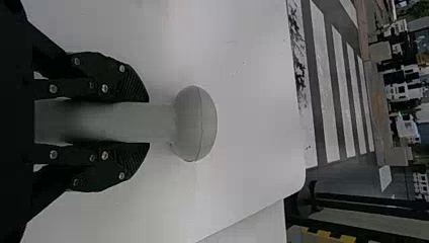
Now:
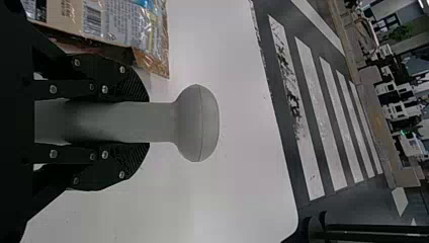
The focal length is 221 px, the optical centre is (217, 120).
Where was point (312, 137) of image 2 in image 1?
[313, 108]
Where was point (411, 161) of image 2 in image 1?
[402, 142]
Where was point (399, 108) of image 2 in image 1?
[401, 89]
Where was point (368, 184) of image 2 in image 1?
[359, 160]
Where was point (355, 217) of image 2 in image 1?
[342, 188]
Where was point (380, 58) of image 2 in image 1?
[394, 34]
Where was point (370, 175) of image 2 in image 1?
[362, 152]
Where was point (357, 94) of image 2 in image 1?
[363, 71]
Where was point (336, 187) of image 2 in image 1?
[329, 160]
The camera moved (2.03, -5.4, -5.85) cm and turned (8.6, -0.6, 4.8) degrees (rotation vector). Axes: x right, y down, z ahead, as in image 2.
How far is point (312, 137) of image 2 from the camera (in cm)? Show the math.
Same point in image 1: (313, 108)
Lens distortion: small
Without the rotation = (313, 108) rotated by (-8.6, 0.6, -4.8) degrees = (316, 133)
Disparity in x = 316 - 312 = 4 px, too small to triangulate
Depth: about 266.7 cm
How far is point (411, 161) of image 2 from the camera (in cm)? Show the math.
Same point in image 1: (402, 142)
Lens distortion: small
Without the rotation = (402, 142) rotated by (-8.6, 0.6, -4.8) degrees = (413, 160)
Disparity in x = 413 - 411 = 2 px, too small to triangulate
Depth: about 733.3 cm
